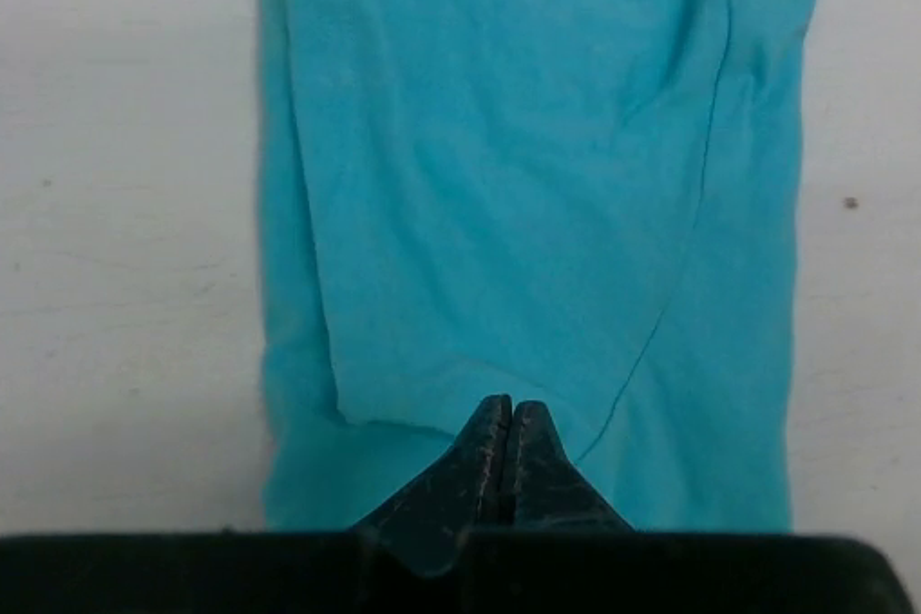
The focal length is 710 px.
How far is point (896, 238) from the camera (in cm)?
29.4
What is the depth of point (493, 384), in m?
0.24
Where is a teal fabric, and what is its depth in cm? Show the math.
Position in the image: (532, 98)
Endpoints: (261, 212), (793, 212)
Size in pixels = 793 - 261 = 532 px
Actual size ≈ 19.5 cm
Distance from the camera = focal length * actual size / size in pixels = 710 * 19.5 / 532 = 26.0 cm
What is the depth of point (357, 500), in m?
0.22
